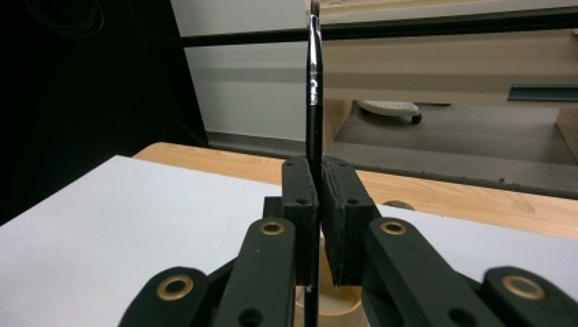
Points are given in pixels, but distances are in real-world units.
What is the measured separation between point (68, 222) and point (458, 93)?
137.8 centimetres

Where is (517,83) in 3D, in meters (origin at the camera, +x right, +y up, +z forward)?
(0.885, 0.307, 1.136)

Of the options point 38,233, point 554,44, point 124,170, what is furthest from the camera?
point 554,44

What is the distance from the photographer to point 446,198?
40.4 centimetres

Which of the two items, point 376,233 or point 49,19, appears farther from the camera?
point 49,19

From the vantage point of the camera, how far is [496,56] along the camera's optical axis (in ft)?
3.671

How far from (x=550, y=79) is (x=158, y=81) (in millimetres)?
1639

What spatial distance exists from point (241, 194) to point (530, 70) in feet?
4.055

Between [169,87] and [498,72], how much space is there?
1.458 metres

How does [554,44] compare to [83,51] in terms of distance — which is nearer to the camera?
[554,44]

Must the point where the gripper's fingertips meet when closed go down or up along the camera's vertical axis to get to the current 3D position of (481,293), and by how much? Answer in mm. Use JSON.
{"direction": "down", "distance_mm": 19}

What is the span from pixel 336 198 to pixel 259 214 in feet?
1.073

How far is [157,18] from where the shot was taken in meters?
1.377

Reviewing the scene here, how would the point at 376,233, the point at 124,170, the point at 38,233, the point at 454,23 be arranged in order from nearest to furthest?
the point at 376,233, the point at 38,233, the point at 124,170, the point at 454,23

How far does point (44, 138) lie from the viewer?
1.166m

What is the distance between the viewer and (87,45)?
1.264 m

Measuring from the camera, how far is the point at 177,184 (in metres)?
0.490

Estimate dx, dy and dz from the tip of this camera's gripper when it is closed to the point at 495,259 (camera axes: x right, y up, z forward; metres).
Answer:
(0.200, -0.091, 0.183)

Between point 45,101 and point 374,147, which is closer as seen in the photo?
point 45,101

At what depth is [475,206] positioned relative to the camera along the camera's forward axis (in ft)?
1.263

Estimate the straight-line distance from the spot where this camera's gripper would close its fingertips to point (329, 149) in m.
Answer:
1.635

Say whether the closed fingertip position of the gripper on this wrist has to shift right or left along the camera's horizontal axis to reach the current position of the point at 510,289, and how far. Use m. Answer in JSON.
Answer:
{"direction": "right", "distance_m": 0.031}

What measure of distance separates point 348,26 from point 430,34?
0.895 ft

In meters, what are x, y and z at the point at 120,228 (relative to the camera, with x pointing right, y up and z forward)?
(-0.236, -0.092, 0.414)

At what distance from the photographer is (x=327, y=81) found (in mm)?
1460

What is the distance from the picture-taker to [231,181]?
1.556 feet

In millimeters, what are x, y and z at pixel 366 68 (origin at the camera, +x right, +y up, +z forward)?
(355, 431, 1351)
